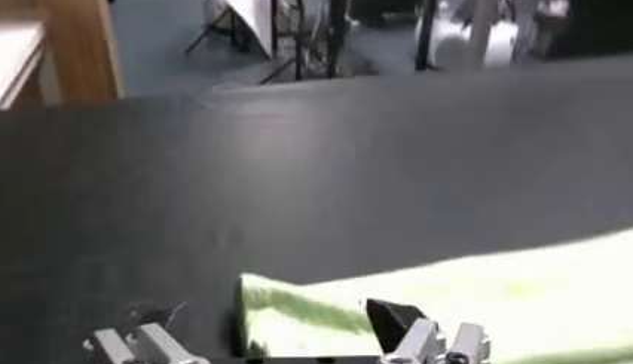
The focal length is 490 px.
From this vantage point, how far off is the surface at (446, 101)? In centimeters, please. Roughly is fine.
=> 58 cm.
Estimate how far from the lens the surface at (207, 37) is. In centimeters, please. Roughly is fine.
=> 365 cm.
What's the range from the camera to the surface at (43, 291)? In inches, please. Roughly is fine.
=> 12 in.
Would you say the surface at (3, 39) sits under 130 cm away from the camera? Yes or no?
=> Yes.
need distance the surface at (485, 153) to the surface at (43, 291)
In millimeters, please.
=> 391 mm.
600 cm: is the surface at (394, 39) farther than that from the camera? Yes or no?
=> No.
